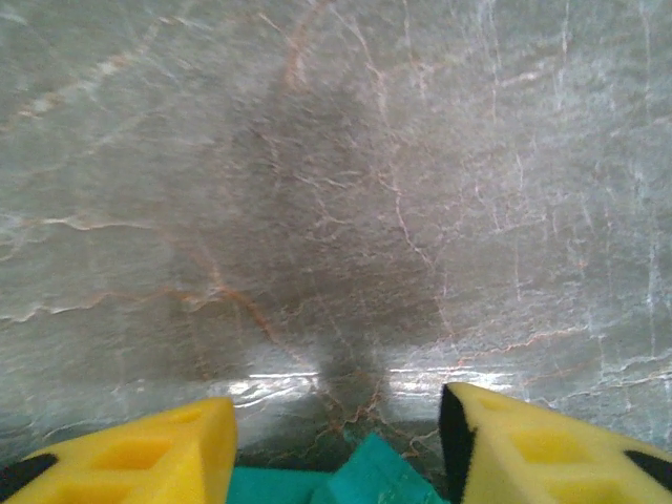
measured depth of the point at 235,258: 9.8 cm
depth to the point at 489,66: 9.2 cm
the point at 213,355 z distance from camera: 10.4 cm
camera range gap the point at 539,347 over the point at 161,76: 2.5 cm
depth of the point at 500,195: 10.0 cm
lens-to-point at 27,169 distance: 8.9 cm
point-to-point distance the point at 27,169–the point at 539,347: 13.2 cm
